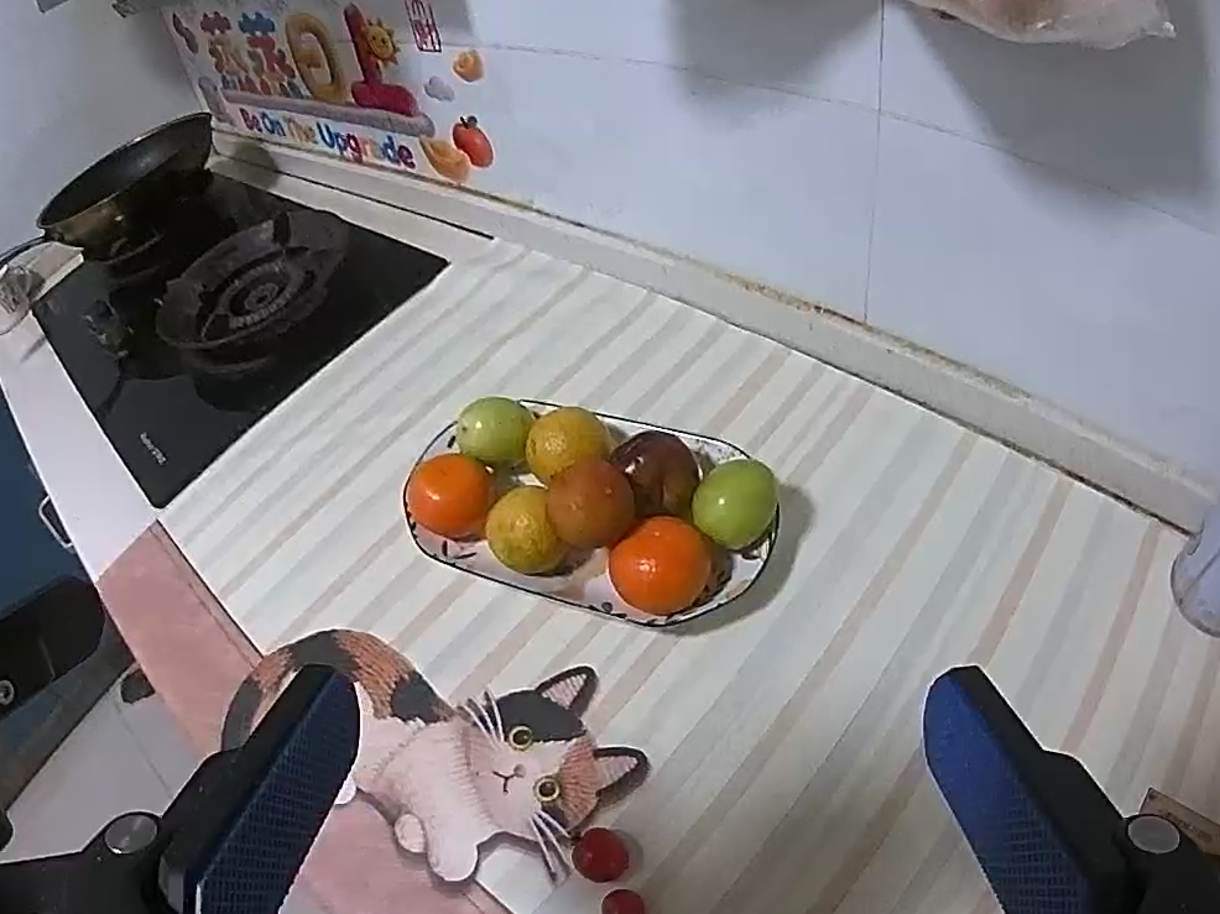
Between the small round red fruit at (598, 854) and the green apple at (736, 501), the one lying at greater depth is the green apple.
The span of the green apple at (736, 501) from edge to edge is 0.058 m.
